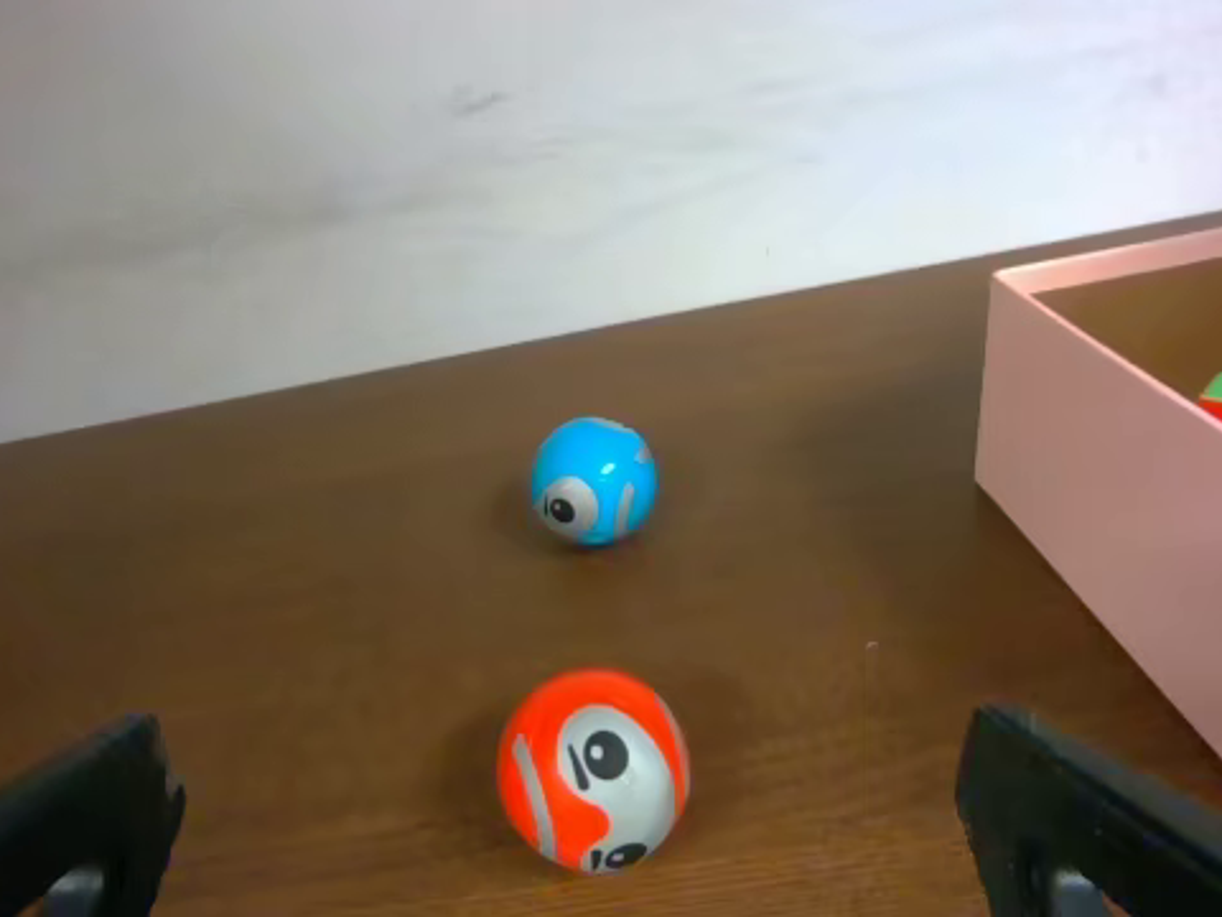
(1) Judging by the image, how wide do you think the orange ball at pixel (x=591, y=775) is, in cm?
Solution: Approximately 5.5 centimetres.
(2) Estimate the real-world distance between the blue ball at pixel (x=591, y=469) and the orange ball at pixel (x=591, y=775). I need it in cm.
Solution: The distance is about 16.4 centimetres.
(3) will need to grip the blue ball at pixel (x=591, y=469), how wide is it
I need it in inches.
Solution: roughly 2.2 inches
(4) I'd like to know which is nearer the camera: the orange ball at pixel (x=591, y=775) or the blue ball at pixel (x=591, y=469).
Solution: Going with the orange ball.
